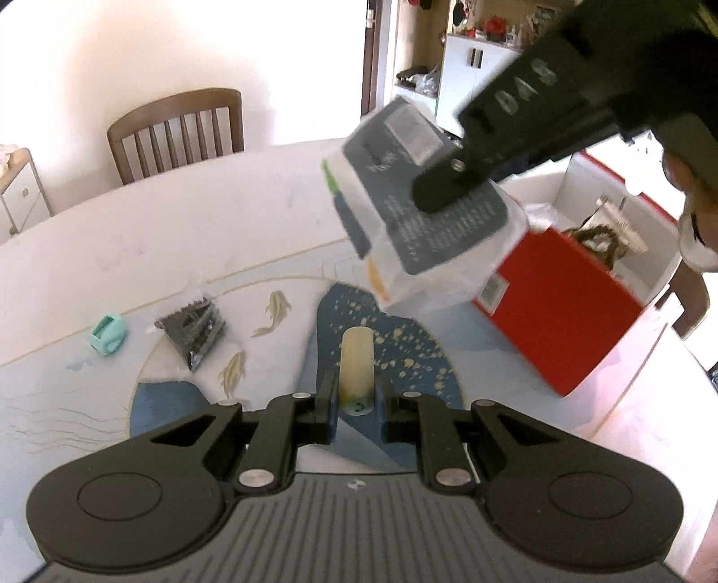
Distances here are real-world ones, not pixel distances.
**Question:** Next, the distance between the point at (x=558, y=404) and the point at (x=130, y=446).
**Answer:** Roughly 0.273 metres.

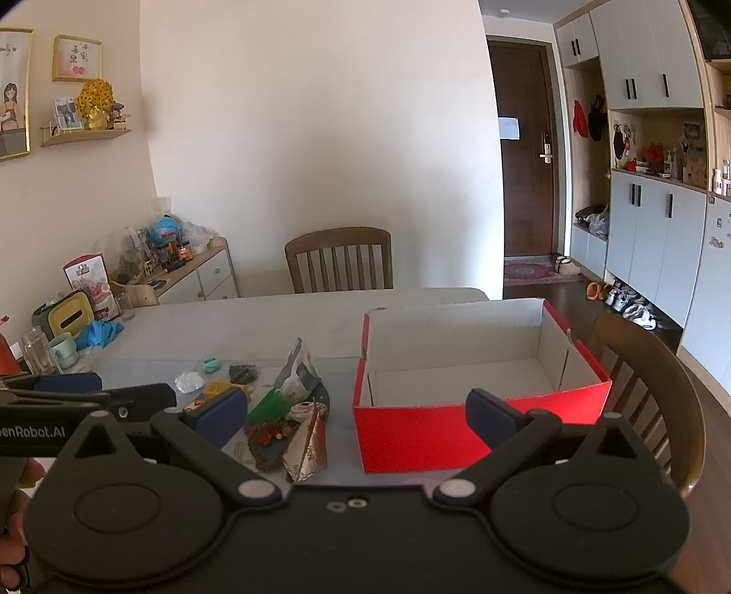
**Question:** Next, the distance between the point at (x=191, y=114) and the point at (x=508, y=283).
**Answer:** Roughly 2.466 metres.

